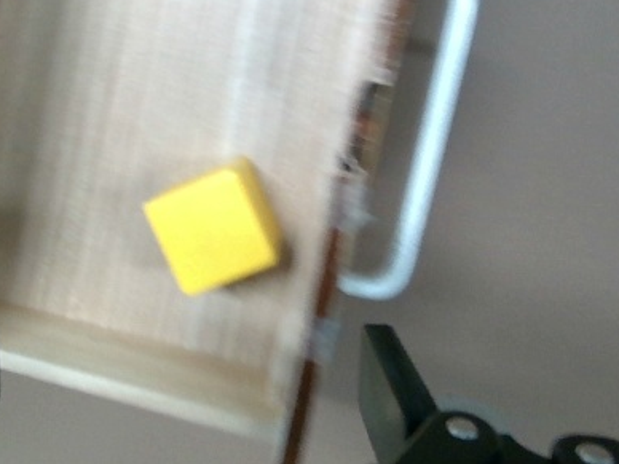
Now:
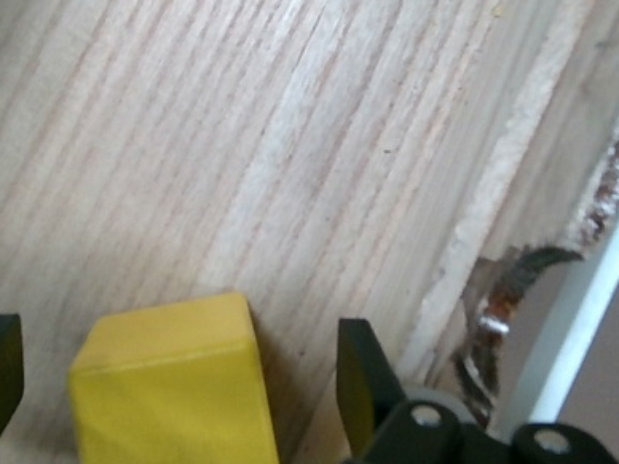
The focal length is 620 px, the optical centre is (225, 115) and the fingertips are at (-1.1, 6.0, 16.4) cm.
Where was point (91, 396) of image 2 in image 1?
[163, 218]
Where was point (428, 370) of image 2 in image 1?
[338, 169]
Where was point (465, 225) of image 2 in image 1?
[342, 83]
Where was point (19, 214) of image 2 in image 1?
[109, 139]
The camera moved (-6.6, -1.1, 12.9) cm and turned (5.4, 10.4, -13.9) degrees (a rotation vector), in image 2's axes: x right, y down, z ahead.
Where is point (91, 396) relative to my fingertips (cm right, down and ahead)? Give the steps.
Same point in image 1: (163, 218)
Lens distortion: small
Without the rotation = (163, 218) rotated by (-5.4, -10.4, 13.9) degrees = (12, 251)
Shift in y = 251 - 396 = -145 px
Pixels from centre = 251 - 115 = 136 px
Depth = (focal length * move down - pixels from centre * move ahead) / shift = (620 * (-1.1) - 136 * 12.9) / (-145) = (-682 - 1754.4) / (-145) = -2436.4 / (-145) = 16.8 cm
Right of the camera = (x - centre x) * depth / focal length = (91 - 225) * 16.8 / 620 = -3.6 cm
Down from the camera = (y - centre y) * depth / focal length = (396 - 115) * 16.8 / 620 = 7.6 cm
Offset = (right, down, depth) - fingertips = (-3.6, 7.6, 16.8) - (-1.1, 6.0, 16.4) = (-2.5, 1.6, 0.4) cm
Is that point where the fingertips would close? maybe
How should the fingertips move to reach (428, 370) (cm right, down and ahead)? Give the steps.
Same point in image 1: (338, 169)
Lens distortion: small
Without the rotation = (338, 169) rotated by (-5.4, -10.4, 13.9) degrees = (203, 239)
Shift in x = 203 - 428 = -225 px
Pixels from centre = 203 - 225 = -22 px
Depth = (focal length * move right - pixels from centre * move ahead) / shift = (620 * (-6.6) - (-22) * 12.9) / (-225) = (-4092 - (-283.8)) / (-225) = -3808.2 / (-225) = 16.9 cm
Right of the camera = (x - centre x) * depth / focal length = (428 - 225) * 16.9 / 620 = 5.5 cm
Down from the camera = (y - centre y) * depth / focal length = (370 - 115) * 16.9 / 620 = 7.0 cm
Offset = (right, down, depth) - fingertips = (5.5, 7.0, 16.9) - (-1.1, 6.0, 16.4) = (6.6, 1.0, 0.5) cm
Is that point where the fingertips would close? no
